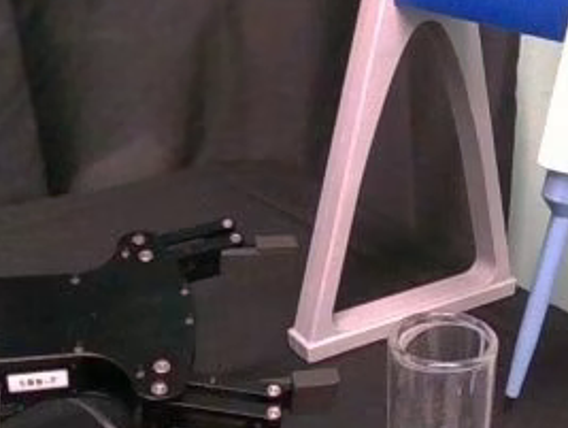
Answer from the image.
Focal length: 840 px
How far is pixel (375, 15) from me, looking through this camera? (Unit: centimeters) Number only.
44.8

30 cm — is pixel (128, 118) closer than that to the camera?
no

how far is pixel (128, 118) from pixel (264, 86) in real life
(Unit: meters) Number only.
0.130

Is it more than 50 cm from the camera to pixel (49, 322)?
no

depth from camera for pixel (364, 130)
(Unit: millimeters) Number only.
467

